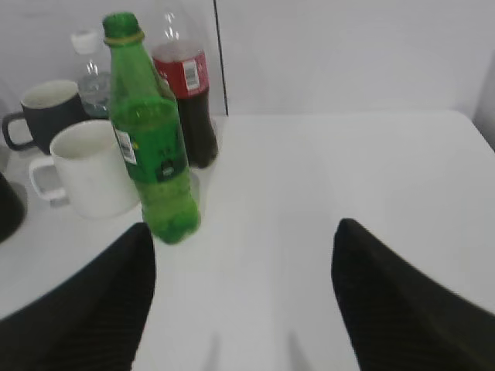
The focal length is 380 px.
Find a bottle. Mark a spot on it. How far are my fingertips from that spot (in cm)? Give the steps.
Where the fingertips would meet: pixel (245, 250), depth: about 12.1 cm
Bottle: pixel (143, 104), depth: about 29.0 cm
Ahead = object depth - fingertip depth = 29.0 - 12.1 = 16.9 cm
Right of the fingertips: about -7.9 cm
Down from the fingertips: about -7.6 cm
Total distance = sqrt(ahead^2 + right^2 + down^2) = sqrt(16.9^2 + (-7.9)^2 + (-7.6)^2) = 20.1 cm
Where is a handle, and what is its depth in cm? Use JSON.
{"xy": [47, 161], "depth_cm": 40.2}
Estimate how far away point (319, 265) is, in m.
0.379
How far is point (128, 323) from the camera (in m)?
0.098
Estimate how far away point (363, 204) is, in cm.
44.1
